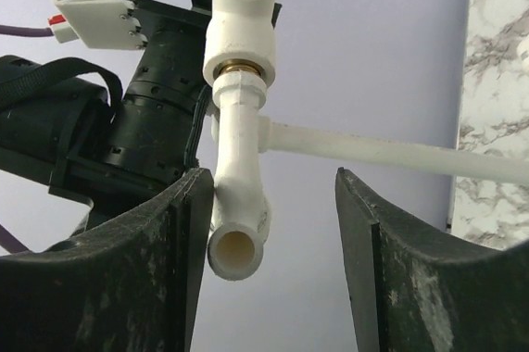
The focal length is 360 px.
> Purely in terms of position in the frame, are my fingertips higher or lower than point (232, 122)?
lower
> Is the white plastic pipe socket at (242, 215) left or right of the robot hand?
left
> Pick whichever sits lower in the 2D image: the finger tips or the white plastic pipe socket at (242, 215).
the white plastic pipe socket at (242, 215)
